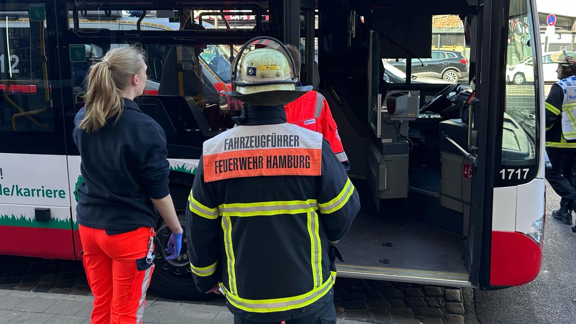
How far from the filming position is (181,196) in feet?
15.9

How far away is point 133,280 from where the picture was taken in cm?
333

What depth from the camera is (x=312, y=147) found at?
241 cm

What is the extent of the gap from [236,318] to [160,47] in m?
2.54

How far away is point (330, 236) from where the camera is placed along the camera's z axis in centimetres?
261

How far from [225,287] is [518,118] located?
8.24 ft

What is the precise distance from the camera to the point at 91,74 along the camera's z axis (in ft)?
10.4

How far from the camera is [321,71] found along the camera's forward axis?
649cm

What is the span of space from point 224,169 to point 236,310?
611 mm

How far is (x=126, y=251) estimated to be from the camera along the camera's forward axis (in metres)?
3.26

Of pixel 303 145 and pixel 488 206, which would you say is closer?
pixel 303 145

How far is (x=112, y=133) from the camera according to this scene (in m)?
3.11

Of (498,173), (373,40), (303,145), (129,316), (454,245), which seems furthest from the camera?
(373,40)

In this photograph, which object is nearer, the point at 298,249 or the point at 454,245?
the point at 298,249

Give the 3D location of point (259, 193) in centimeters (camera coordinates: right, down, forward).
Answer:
(-11, 12, 240)

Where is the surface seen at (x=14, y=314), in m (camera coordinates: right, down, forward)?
(-2.01, 1.12, 4.70)

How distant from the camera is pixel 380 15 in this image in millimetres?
6390

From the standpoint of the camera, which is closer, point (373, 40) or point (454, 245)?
point (454, 245)

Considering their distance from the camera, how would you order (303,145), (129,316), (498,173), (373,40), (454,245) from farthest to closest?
(373,40), (454,245), (498,173), (129,316), (303,145)

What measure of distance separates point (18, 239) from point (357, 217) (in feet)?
9.45

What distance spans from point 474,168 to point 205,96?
200cm

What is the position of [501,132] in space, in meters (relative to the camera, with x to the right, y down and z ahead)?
(1.44, -0.19, 4.11)

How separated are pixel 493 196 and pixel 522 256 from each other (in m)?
0.48
